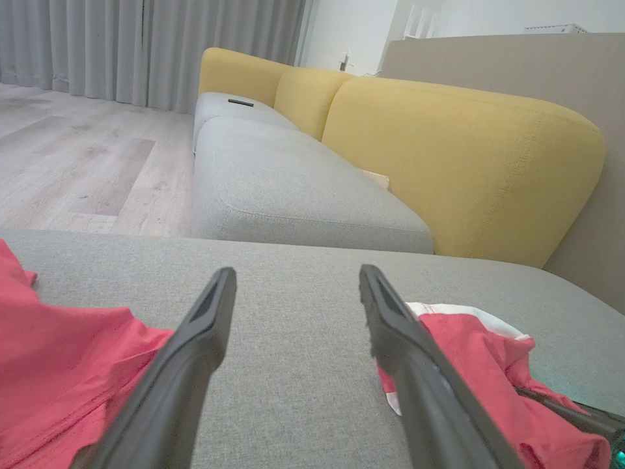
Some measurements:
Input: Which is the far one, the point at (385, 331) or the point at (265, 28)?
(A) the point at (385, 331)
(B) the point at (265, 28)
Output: (B) the point at (265, 28)
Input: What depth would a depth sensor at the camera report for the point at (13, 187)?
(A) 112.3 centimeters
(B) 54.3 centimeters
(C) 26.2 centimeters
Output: (A) 112.3 centimeters
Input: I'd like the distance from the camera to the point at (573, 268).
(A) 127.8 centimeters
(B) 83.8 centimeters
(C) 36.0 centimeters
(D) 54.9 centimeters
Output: (B) 83.8 centimeters
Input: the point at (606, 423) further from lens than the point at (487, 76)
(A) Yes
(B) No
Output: (B) No
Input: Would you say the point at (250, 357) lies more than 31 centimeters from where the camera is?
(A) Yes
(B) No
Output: (B) No
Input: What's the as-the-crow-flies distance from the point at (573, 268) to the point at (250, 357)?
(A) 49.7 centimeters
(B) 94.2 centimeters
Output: (B) 94.2 centimeters
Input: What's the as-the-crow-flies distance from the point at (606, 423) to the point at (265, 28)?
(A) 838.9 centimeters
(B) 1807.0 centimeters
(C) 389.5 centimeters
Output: (C) 389.5 centimeters
